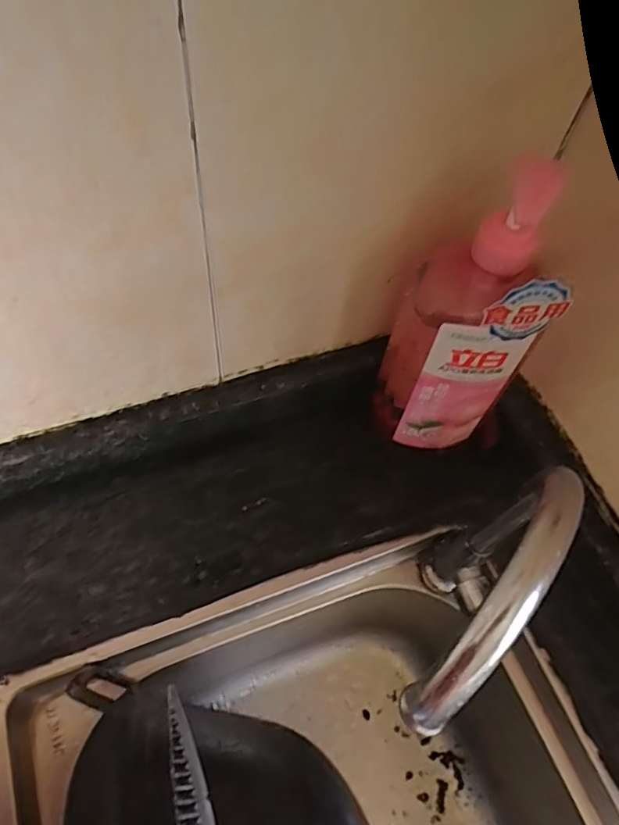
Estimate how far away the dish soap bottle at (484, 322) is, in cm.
39.6
